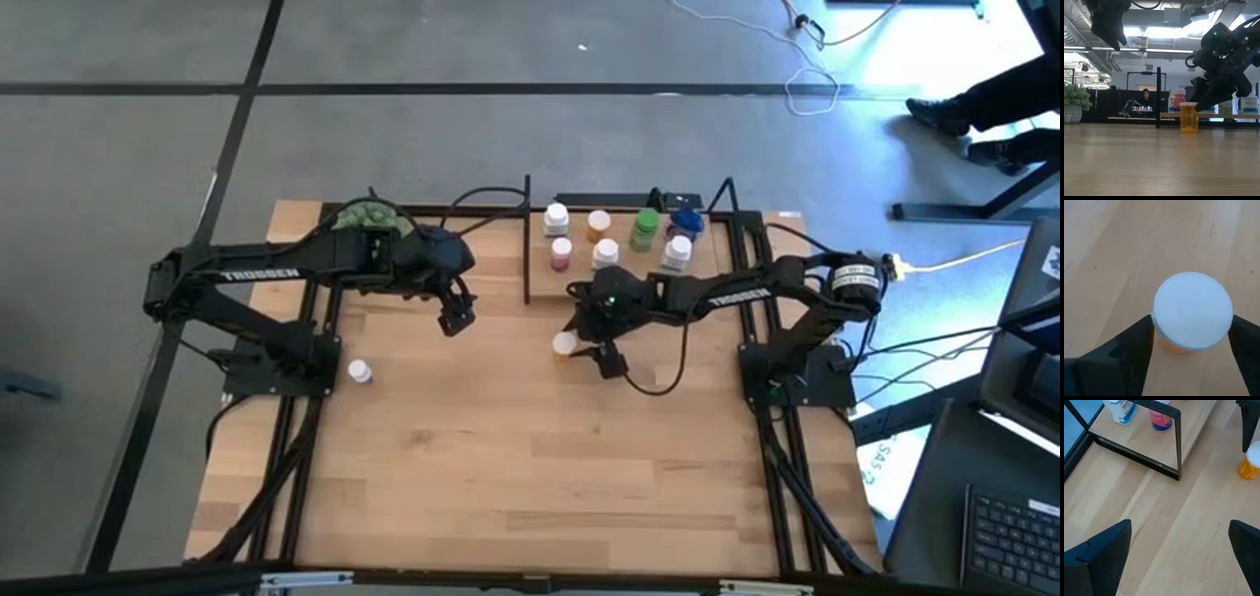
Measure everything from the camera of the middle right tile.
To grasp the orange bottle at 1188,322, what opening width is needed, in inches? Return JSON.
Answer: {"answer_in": 1.7}
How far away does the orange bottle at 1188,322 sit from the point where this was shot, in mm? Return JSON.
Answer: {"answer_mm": 92}
